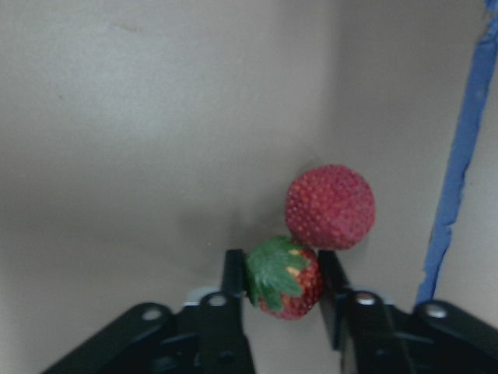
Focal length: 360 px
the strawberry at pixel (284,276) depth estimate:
13.0 centimetres
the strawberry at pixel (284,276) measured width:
2.7 centimetres
